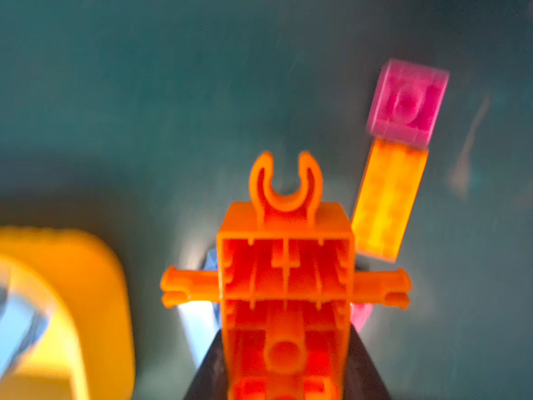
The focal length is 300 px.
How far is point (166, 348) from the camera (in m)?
0.232
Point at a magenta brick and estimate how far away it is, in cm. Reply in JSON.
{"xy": [410, 87], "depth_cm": 16.6}
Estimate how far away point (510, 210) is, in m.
0.189
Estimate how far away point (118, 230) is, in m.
0.222
